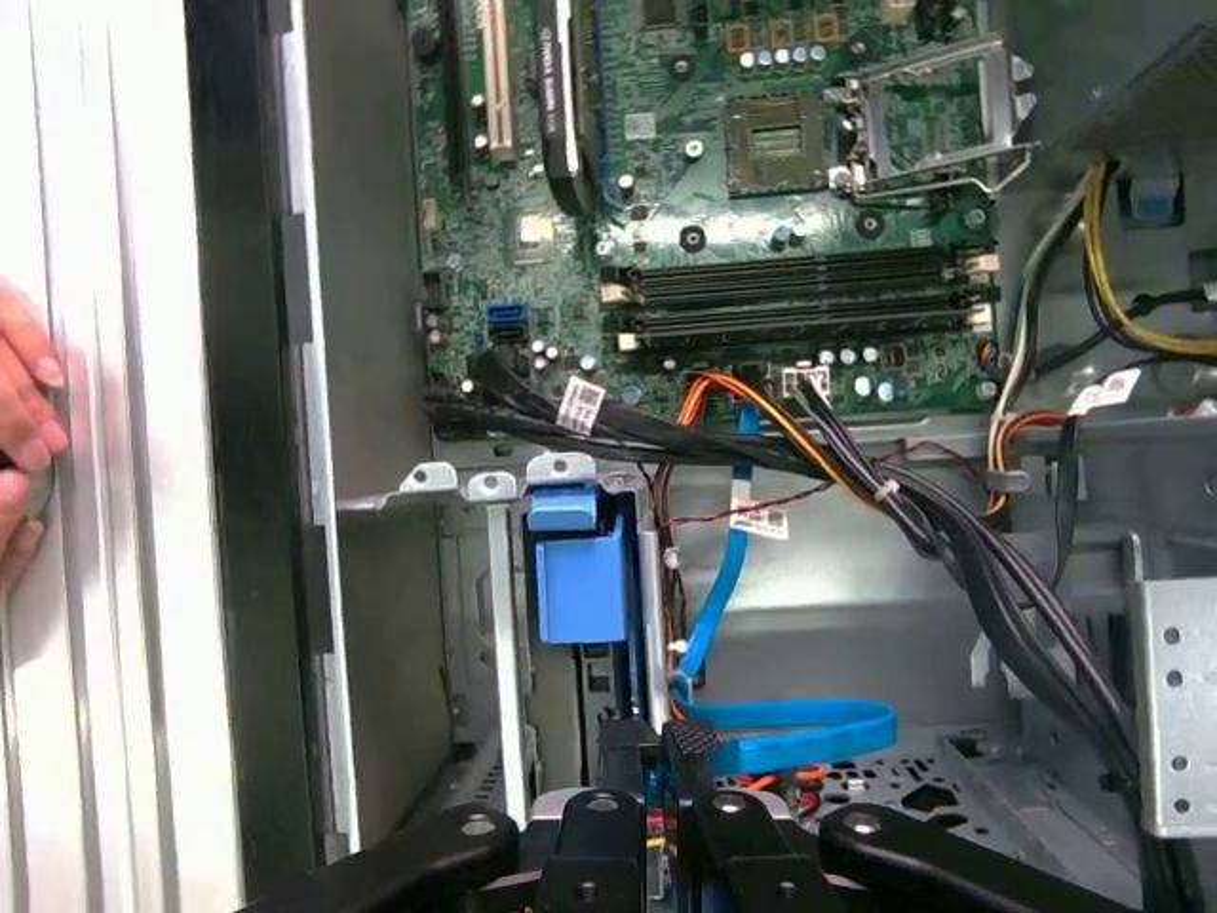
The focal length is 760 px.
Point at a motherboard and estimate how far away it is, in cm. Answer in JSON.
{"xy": [649, 204], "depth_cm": 32.7}
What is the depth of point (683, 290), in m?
0.32
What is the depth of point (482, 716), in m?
0.35
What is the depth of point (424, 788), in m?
0.29
